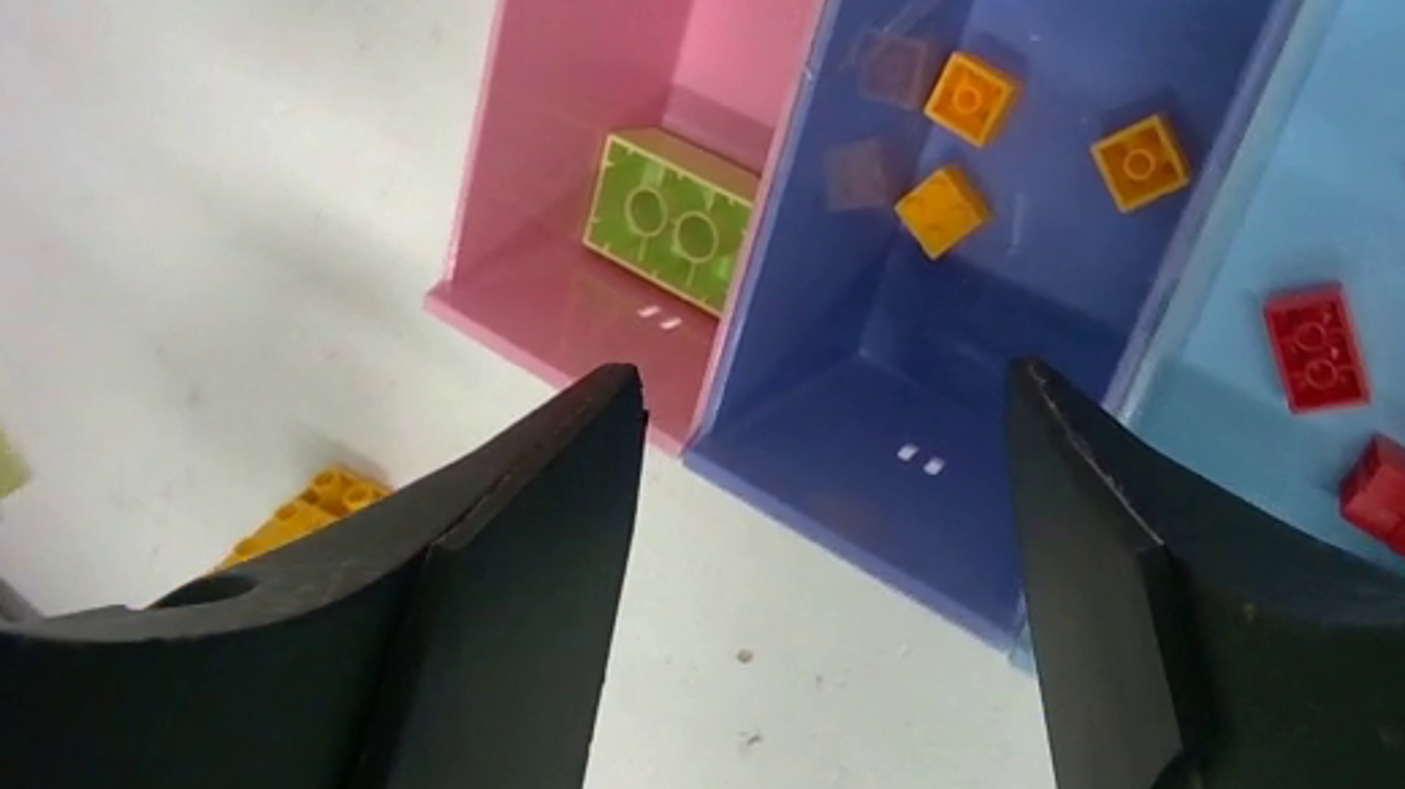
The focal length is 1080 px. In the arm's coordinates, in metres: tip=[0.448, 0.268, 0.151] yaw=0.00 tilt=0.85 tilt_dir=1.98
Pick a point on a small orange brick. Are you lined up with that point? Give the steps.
Small orange brick: pixel (972, 98)
Going straight down, the gripper lands at: (1043, 272)
Offset right in the picture ≈ -0.013 m
Offset up in the picture ≈ 0.040 m
Picture right, in the arm's axes = (cos(yaw), sin(yaw)) = (cos(0.00), sin(0.00)) = (1.000, 0.000)
Picture up, in the arm's axes = (-sin(yaw), cos(yaw)) = (0.000, 1.000)
Move = offset right × picture right + offset up × picture up = -0.013 × (1.000, 0.000) + 0.040 × (0.000, 1.000) = (-0.013, 0.040) m
Target = tip + move = (0.448, 0.268) + (-0.013, 0.040) = (0.435, 0.308) m
Length of the move = √((-0.013)² + 0.040²) = 0.042 m
Lined up (within 0.02 m)? 0.042 ≥ 0.02, so no
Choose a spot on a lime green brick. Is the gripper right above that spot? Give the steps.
Lime green brick: pixel (671, 215)
Going straight down, the gripper lands at: (1043, 272)
Offset right in the picture ≈ -0.090 m
Offset up in the picture ≈ 0.013 m
Picture right, in the arm's axes = (cos(yaw), sin(yaw)) = (cos(0.00), sin(0.00)) = (1.000, 0.000)
Picture up, in the arm's axes = (-sin(yaw), cos(yaw)) = (0.000, 1.000)
Move = offset right × picture right + offset up × picture up = -0.090 × (1.000, 0.000) + 0.013 × (0.000, 1.000) = (-0.090, 0.013) m
Target = tip + move = (0.448, 0.268) + (-0.090, 0.013) = (0.358, 0.281) m
Length of the move = √((-0.090)² + 0.013²) = 0.091 m
Lined up (within 0.02 m)? 0.091 ≥ 0.02, so no
